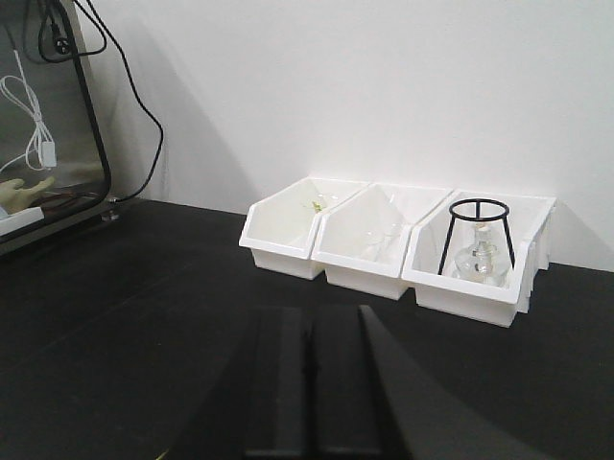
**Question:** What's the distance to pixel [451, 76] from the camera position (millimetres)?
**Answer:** roughly 768 millimetres

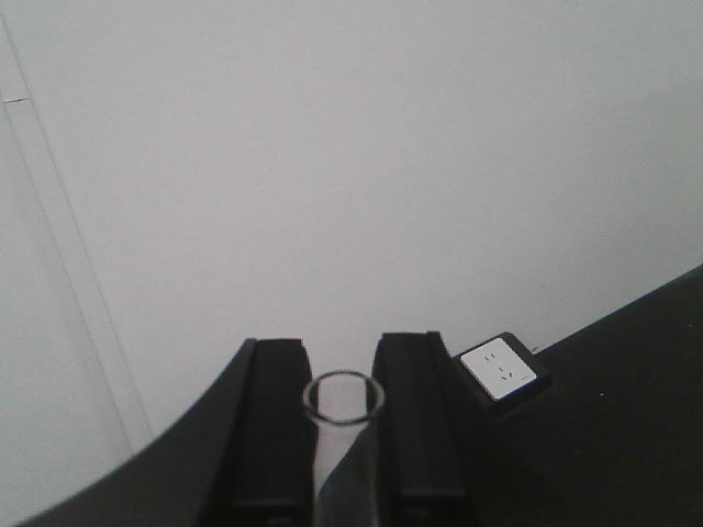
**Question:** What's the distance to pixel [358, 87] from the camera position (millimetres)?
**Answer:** roughly 737 millimetres

